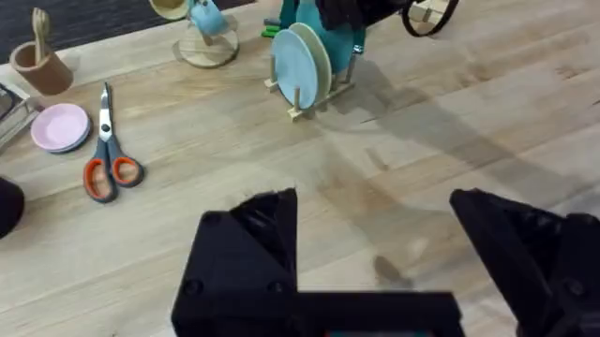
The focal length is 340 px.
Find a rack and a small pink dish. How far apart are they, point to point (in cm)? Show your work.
Rack: at (296, 110), depth ≈ 52.2 cm
Small pink dish: at (60, 126), depth ≈ 51.2 cm
Difference across the image ≈ 35.5 cm
Depth difference = 52.2 − 51.2 = 1.0 cm
Straight-line distance = √(difference across the image² + depth difference²) = √(35.5² + 1.0²) = 35.5 cm
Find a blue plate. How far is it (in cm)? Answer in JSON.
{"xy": [299, 65], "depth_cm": 46.8}
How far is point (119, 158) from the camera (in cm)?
49.0
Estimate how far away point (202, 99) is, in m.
0.552
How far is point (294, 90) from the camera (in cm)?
49.9
